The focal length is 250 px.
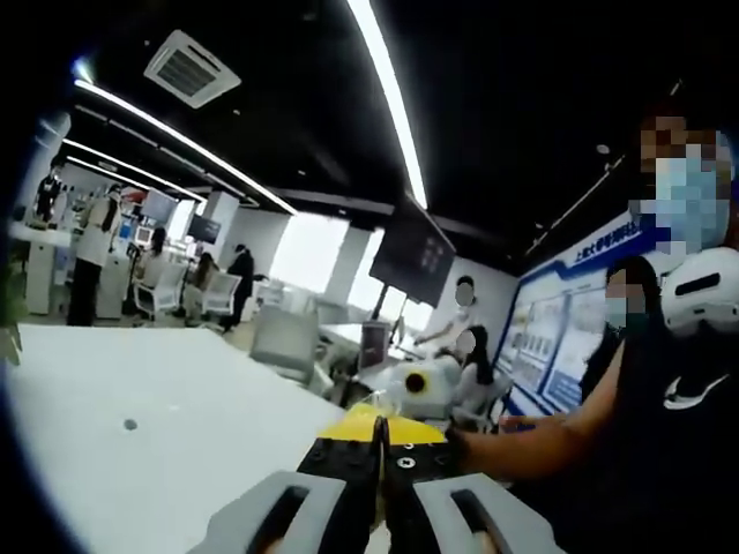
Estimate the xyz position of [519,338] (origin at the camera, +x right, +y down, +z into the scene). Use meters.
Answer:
(1.942, 0.573, 3.043)

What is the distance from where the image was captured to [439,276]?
47.63 inches

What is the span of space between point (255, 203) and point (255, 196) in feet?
0.789

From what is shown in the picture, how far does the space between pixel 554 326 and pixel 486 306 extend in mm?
2092

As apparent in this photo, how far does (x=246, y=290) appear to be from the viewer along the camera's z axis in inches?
121.19

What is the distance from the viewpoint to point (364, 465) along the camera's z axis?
64 millimetres

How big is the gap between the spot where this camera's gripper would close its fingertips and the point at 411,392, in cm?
14.8

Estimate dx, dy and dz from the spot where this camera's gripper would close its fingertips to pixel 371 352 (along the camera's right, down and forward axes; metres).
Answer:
(-0.043, 0.184, 0.915)

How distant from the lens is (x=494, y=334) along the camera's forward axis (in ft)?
13.086

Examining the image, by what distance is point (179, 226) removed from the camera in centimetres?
446.8

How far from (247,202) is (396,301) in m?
4.534

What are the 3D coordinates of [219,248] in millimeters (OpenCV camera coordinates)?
(-4038, -1238, 5045)

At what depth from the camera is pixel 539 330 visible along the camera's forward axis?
7.894 ft

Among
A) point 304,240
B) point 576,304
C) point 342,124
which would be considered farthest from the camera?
point 304,240

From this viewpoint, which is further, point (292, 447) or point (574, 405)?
point (574, 405)

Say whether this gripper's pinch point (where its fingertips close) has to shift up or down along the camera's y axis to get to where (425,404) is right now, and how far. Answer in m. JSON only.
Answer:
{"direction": "down", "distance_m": 0.067}

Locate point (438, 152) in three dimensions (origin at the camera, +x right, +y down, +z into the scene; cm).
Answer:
(59.5, -153.3, 220.1)

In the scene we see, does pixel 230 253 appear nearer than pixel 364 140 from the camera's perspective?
No

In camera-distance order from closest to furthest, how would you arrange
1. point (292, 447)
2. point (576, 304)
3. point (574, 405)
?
1. point (292, 447)
2. point (574, 405)
3. point (576, 304)

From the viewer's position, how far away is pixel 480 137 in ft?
5.722

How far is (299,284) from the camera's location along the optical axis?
16.246ft

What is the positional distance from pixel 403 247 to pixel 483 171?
2.049 meters

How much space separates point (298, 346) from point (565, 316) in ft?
7.717

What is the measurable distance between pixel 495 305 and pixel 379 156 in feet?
10.335

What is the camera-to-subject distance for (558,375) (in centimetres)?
160.2

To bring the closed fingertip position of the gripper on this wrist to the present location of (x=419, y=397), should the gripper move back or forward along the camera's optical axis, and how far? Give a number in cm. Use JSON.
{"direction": "forward", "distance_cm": 12.9}

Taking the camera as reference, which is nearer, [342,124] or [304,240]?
[342,124]
